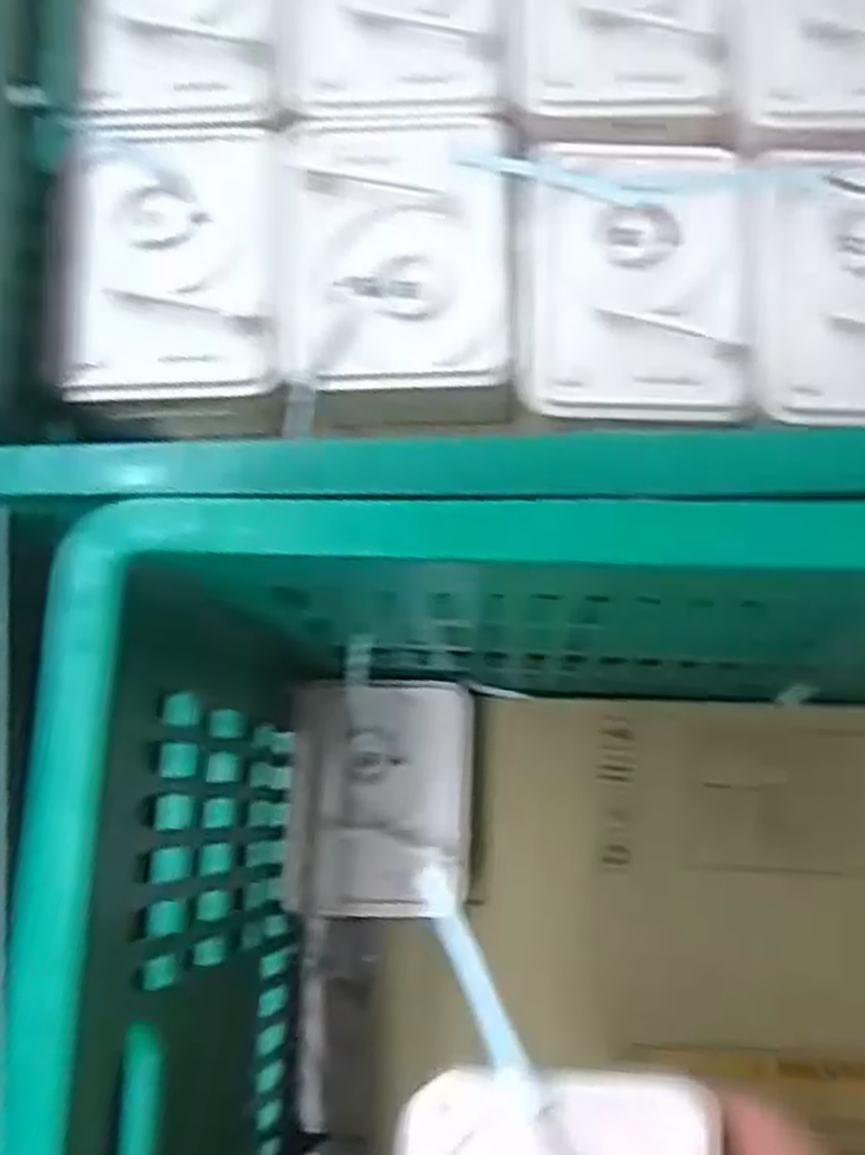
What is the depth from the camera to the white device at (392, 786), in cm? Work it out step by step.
Opposite edges: (381, 681), (381, 920)
Real span across the line of sight ≈ 12.9 cm
Apparent span = 920 - 681 = 239 px
Focal length ≈ 1040 px
Distance from the camera = focal length × real span / apparent span = 1040 × 12.9 / 239 = 56.1 cm
